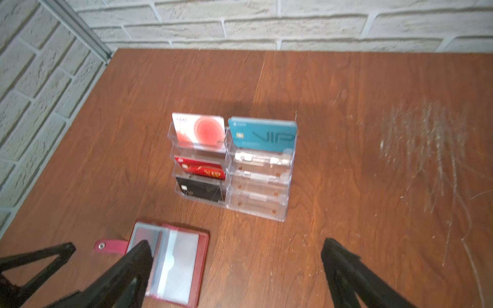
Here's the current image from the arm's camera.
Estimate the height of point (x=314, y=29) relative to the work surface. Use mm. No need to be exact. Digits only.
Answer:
38
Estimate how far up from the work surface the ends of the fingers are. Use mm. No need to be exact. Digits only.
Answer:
216
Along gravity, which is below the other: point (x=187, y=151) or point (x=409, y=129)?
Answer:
point (x=409, y=129)
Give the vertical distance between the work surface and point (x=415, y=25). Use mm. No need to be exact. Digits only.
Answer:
39
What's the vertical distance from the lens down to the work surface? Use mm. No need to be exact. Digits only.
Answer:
320
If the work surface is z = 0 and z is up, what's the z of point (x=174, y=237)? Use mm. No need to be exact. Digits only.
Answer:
16
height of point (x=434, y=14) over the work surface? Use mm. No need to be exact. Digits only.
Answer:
57
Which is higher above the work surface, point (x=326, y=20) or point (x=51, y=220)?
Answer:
point (x=326, y=20)
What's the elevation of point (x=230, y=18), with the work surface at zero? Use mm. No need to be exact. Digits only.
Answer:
68
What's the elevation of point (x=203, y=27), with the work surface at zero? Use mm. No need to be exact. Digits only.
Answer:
50
